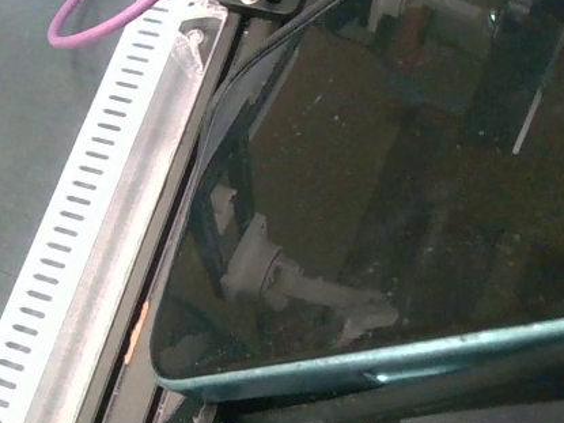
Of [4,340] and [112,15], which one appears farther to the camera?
[112,15]

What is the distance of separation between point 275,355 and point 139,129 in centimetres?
31.4

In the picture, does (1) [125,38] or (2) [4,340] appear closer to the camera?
(2) [4,340]

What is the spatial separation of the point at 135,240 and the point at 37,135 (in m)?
0.11

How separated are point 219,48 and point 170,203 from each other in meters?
0.12

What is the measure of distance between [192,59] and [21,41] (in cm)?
13.4

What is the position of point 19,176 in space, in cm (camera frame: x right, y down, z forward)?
(-18.0, -2.4, 35.9)

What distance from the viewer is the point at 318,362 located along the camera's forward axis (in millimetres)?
70

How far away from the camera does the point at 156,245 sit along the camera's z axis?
13.35 inches

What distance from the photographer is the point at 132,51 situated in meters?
0.39

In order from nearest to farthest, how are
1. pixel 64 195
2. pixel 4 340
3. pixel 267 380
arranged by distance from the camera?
pixel 267 380
pixel 4 340
pixel 64 195

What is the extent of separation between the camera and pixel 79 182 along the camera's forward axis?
1.164ft

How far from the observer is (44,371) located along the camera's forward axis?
31.7 centimetres

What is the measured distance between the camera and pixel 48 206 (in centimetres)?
35.1

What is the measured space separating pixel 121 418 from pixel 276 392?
26.7 cm

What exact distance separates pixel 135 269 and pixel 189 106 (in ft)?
0.39

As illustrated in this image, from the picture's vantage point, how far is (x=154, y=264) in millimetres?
338

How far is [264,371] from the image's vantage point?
0.249ft

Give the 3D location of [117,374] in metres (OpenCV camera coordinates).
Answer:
(-0.101, 0.100, 0.321)

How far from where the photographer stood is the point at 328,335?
0.07 metres

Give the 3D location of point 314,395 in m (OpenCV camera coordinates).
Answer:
(0.005, 0.026, 0.074)

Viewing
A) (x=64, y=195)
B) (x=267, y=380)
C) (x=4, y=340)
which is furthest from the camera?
(x=64, y=195)

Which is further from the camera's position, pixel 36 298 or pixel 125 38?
pixel 125 38
